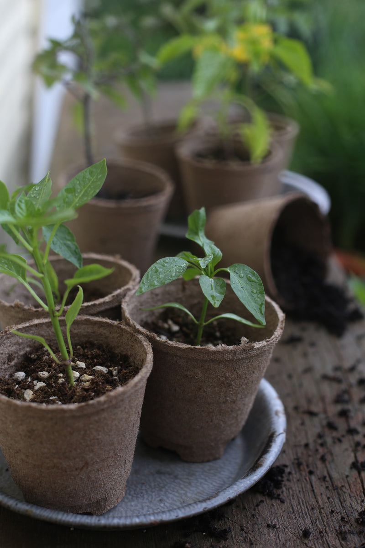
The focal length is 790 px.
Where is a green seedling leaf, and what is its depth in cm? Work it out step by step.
Pixel: (73, 315)
Endpoints: (70, 356), (79, 285)
Size in the image = sqrt((79 - 70)^2 + (356 - 285)^2) = 72 px
Physical size ≈ 3.4 cm
Distance = focal length * physical size / size in the image = 790 * 3.4 / 72 = 37.3 cm
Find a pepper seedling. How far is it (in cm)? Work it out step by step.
Pixel: (206, 278)
Endpoints: (161, 258), (263, 310)
Size in the image = sqrt((263 - 161)^2 + (310 - 258)^2) = 114 px
Physical size ≈ 5.5 cm
Distance = focal length * physical size / size in the image = 790 * 5.5 / 114 = 38.1 cm
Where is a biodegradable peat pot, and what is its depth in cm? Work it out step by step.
Pixel: (200, 373)
Endpoints: (191, 461), (197, 280)
Size in the image = sqrt((197 - 191)^2 + (461 - 280)^2) = 181 px
Physical size ≈ 9.4 cm
Distance = focal length * physical size / size in the image = 790 * 9.4 / 181 = 41.0 cm
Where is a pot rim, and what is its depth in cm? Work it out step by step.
Pixel: (203, 348)
Endpoints: (123, 320), (277, 335)
Size in the image = sqrt((277 - 123)^2 + (335 - 320)^2) = 155 px
Physical size ≈ 7.7 cm
Distance = focal length * physical size / size in the image = 790 * 7.7 / 155 = 39.2 cm
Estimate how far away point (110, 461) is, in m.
0.373
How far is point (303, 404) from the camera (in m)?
0.498
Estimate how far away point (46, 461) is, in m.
0.359
